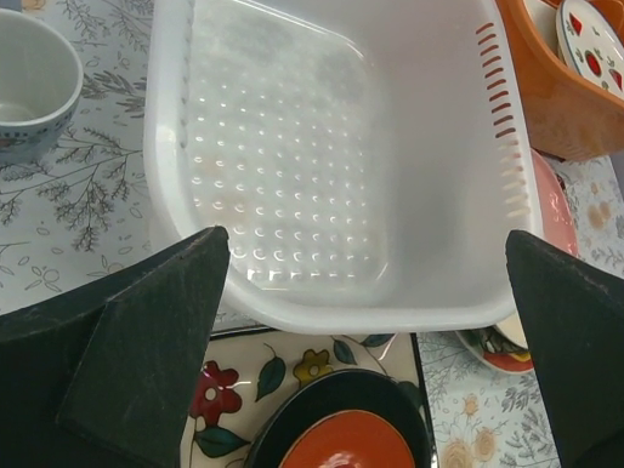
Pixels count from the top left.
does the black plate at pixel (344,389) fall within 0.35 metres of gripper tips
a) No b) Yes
b

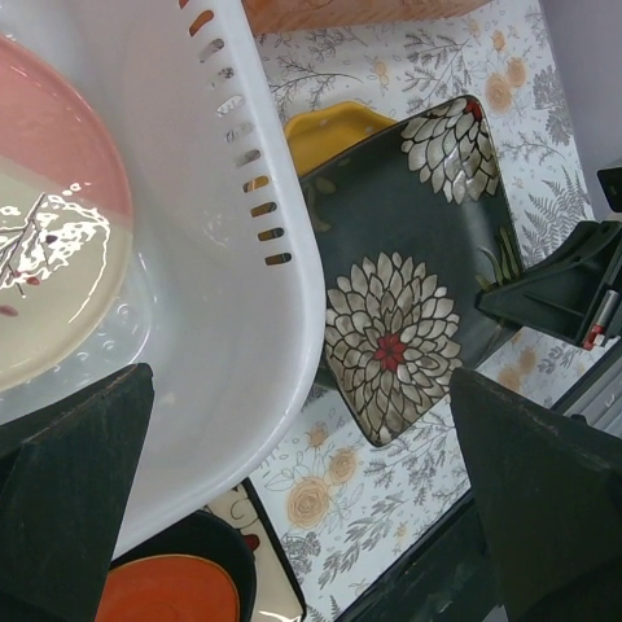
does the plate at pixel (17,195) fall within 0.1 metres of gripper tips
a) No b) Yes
a

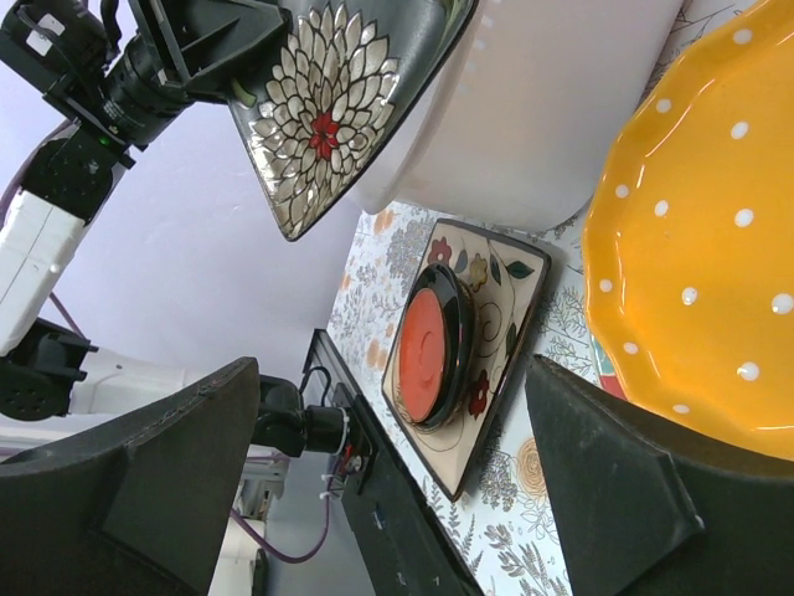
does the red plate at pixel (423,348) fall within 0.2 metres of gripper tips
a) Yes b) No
b

